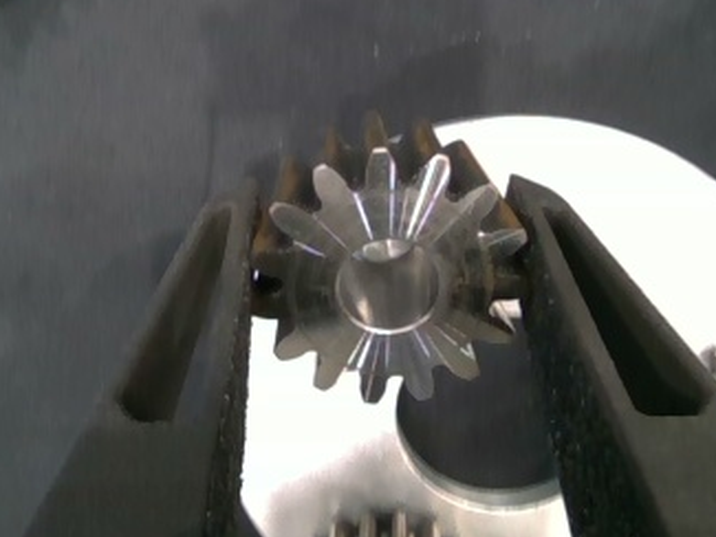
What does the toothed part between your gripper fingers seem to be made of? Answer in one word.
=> Metal
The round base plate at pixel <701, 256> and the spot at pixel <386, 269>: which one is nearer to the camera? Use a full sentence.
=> Between the round base plate at pixel <701, 256> and the spot at pixel <386, 269>, the one that comes first in depth is the spot at pixel <386, 269>.
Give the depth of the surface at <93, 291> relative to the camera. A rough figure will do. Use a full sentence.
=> In this image, the depth of the surface at <93, 291> is roughly 175 mm.
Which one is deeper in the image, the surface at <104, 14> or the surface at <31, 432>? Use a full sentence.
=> Given the surface at <31, 432> and the surface at <104, 14>, the farther one from the lens is the surface at <31, 432>.
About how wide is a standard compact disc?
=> A standard compact disc is about 12 centimetres across.
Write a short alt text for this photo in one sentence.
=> A shiny toothed gear sits between two dark gripper fingers, above a bright round plate on a dark surface.
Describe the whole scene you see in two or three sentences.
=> Two dark gripper fingers reach in from the lower corners, with a silvery gear that has a round central bore between their tips. Behind it is a bright, pale disc with a dark round opening, resting on a dark grey surface. A few more tooth-like shapes are just visible at the bottom edge.
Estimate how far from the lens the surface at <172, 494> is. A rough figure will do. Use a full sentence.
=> From where the picture was taken, the surface at <172, 494> is about 69 mm away.
